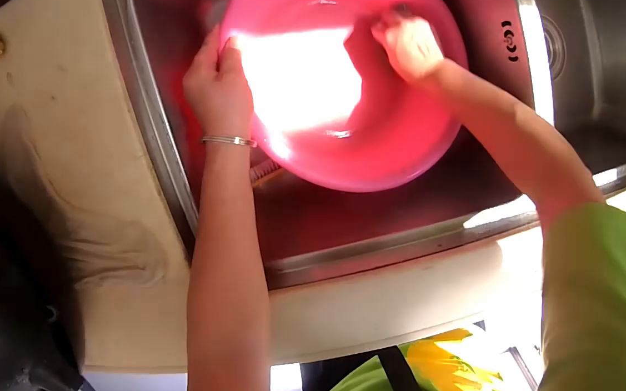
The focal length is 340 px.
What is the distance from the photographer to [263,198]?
0.47 meters

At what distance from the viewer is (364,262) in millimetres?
331

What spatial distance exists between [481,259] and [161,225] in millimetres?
312

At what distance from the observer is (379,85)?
0.44m

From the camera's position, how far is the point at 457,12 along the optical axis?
1.179 ft

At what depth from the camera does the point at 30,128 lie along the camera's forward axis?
24.6 cm

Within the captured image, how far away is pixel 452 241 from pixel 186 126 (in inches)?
11.75

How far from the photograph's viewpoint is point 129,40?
0.26 metres

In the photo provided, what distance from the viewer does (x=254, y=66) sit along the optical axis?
1.323ft

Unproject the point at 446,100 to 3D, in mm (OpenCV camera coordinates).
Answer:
(148, -103, 346)

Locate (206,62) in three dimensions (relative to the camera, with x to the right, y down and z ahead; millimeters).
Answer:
(-96, -125, 291)

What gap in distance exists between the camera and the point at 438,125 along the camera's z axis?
1.399 ft

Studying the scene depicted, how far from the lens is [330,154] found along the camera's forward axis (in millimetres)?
384

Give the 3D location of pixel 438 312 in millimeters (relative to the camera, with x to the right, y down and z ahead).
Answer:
(137, 123, 334)

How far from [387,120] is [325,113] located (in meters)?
0.08
